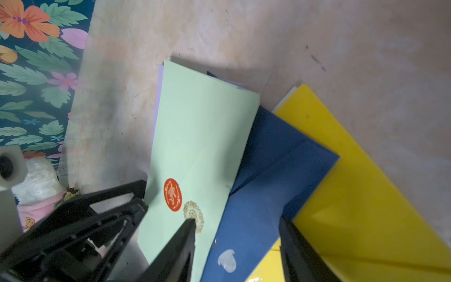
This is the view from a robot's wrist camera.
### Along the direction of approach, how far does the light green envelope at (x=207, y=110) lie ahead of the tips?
4.8 cm

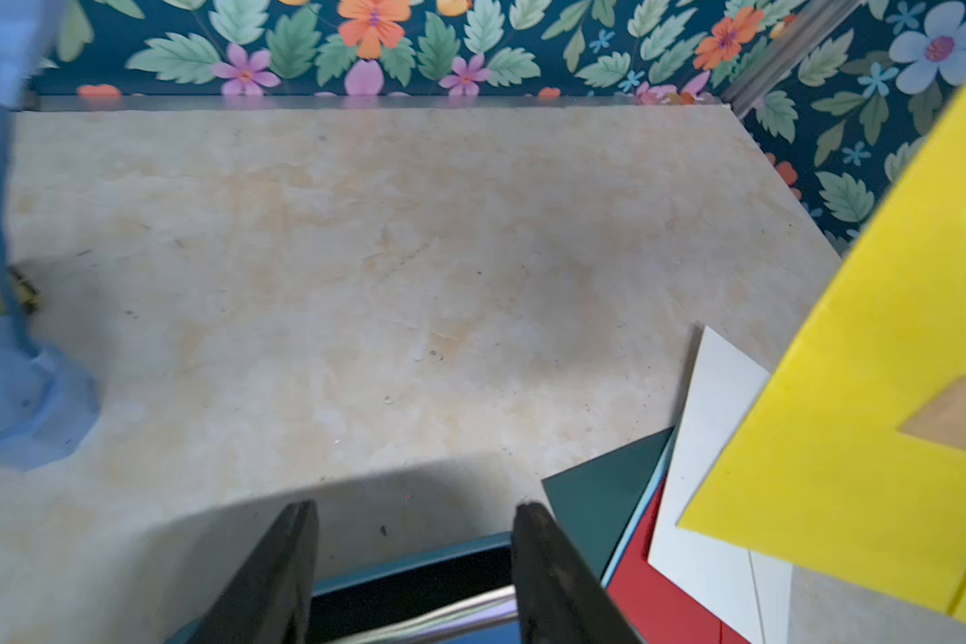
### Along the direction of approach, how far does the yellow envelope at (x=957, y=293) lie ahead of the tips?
2.3 cm

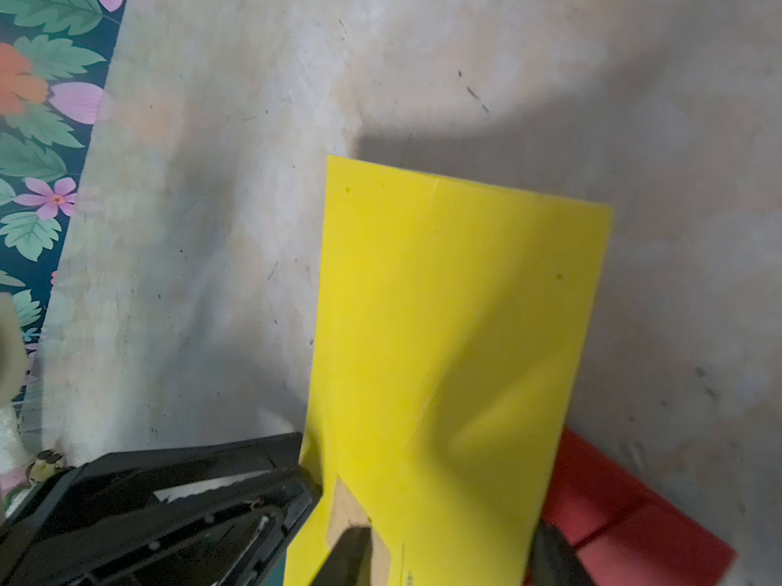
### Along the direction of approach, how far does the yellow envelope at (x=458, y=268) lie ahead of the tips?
3.5 cm

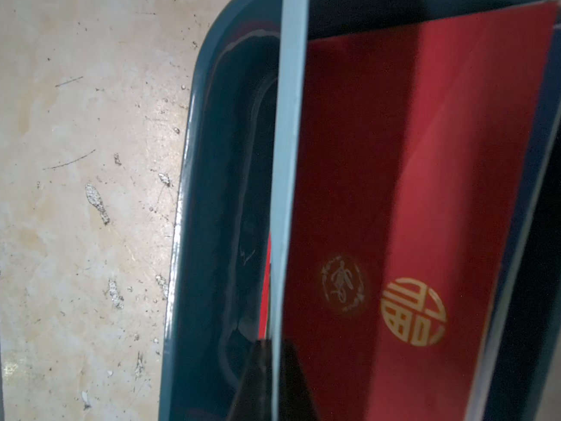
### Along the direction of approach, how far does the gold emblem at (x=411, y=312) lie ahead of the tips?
2.0 cm

